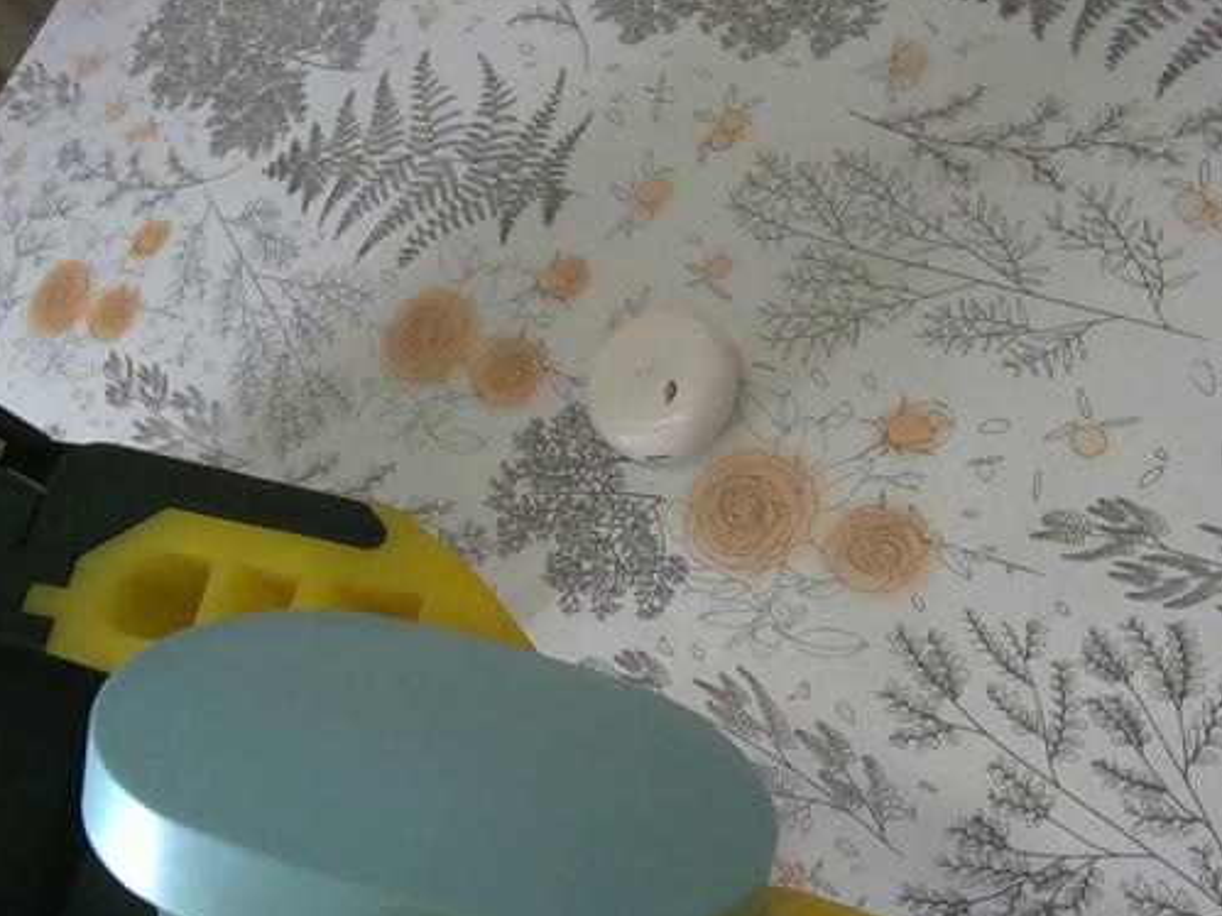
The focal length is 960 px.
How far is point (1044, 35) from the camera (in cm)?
30.6
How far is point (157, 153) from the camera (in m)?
0.456
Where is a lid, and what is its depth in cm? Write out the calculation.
Pixel: (432, 807)
Edge pixels: (89, 720), (758, 899)
Span in pixels = sqrt((758 - 89)^2 + (899 - 720)^2) = 693 px
Physical span: about 5.4 cm
Distance from the camera = focal length * physical span / span in pixels = 960 * 5.4 / 693 = 7.5 cm
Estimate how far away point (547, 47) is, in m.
0.382
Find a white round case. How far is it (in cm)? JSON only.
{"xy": [664, 385], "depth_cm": 29.6}
